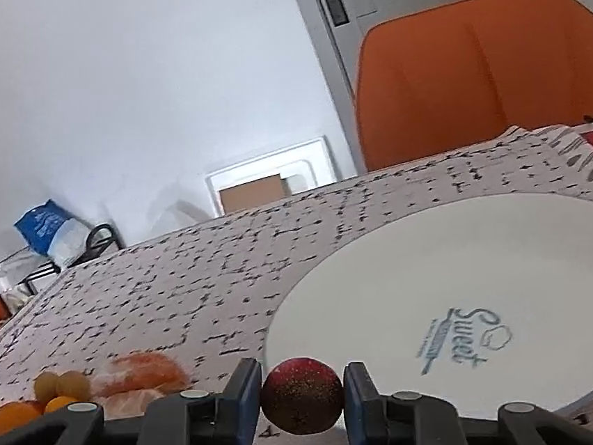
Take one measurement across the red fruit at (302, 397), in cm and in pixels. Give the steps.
True size ≈ 1.9 cm
Edge pixels: (302, 358), (302, 434)
Apparent size = 434 − 358 = 76 px
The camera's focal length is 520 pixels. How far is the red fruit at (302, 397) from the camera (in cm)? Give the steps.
Depth = focal length × true size ÷ apparent size = 520 × 1.9 ÷ 76 = 13.0 cm
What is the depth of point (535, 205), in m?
0.301
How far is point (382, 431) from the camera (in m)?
0.093
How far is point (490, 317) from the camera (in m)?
0.271
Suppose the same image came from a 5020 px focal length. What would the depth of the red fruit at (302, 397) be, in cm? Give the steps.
Depth = focal length × true size ÷ apparent size = 5020 × 1.9 ÷ 76 = 125.5 cm
